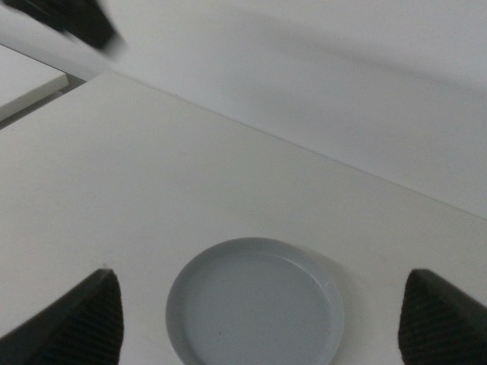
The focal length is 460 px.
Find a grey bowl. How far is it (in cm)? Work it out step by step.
Pixel: (256, 310)
Opposite edges: (167, 301), (343, 301)
Apparent size = 343 - 167 = 176 px
Real size: about 19.2 cm
Distance from the camera = focal length * real size / apparent size = 460 * 19.2 / 176 = 50.2 cm
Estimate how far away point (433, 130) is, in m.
0.586
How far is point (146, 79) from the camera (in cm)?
87.4
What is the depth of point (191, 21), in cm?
73.3
